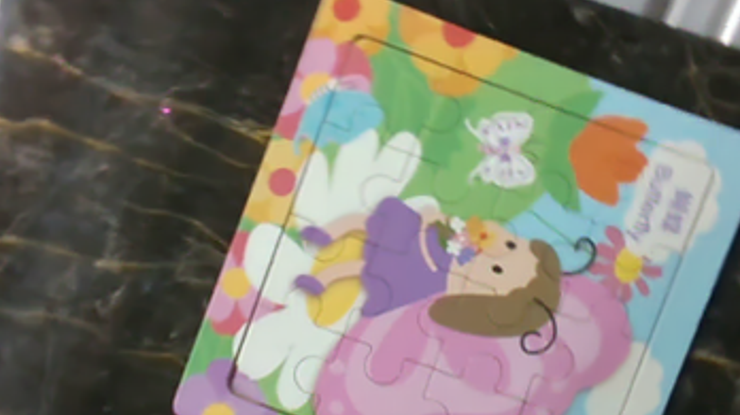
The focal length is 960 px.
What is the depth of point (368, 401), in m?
0.308
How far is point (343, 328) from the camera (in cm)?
30.7
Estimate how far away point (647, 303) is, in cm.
30.6
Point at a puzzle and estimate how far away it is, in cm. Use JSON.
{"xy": [494, 211], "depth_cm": 30.5}
